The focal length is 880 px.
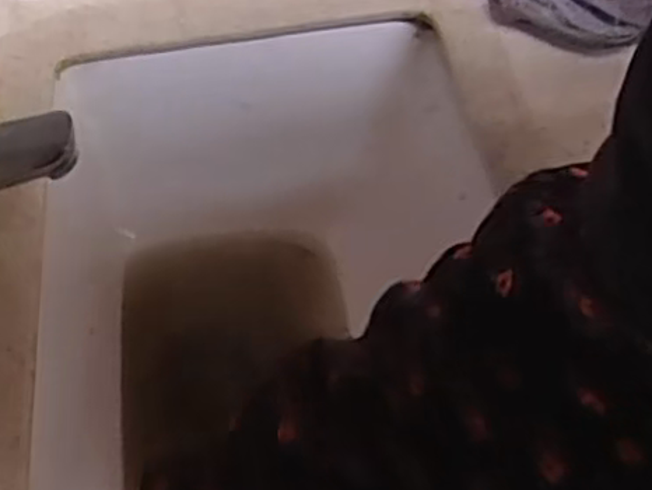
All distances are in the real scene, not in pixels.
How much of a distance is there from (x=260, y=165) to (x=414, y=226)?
0.429 ft

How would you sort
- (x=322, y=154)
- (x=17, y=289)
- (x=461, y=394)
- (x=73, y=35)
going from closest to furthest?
(x=461, y=394) < (x=17, y=289) < (x=73, y=35) < (x=322, y=154)

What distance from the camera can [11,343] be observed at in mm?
506

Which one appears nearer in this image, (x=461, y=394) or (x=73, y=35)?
(x=461, y=394)

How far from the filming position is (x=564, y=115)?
0.580 metres

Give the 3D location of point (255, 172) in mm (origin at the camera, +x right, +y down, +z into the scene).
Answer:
(-57, -59, 709)

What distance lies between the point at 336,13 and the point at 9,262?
0.303m

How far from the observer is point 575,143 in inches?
22.24

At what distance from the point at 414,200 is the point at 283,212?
4.11 inches

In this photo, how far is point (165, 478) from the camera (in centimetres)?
37.3

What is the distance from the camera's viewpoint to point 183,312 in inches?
26.73

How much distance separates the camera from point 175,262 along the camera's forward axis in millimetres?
693

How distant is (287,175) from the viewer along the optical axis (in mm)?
708

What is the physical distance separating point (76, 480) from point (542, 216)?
0.424 meters

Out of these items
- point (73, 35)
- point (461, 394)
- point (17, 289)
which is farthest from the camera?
point (73, 35)

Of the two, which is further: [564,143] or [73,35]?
[73,35]

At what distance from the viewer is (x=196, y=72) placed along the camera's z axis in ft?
2.239

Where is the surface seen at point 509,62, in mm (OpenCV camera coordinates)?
(127, -128, 611)

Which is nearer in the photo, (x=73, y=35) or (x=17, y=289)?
(x=17, y=289)

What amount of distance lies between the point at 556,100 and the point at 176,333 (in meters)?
0.321

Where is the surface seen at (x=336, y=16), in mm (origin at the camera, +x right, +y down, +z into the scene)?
(8, -175, 657)

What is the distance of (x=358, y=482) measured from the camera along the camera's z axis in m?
0.346

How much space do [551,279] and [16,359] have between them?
33.5 cm
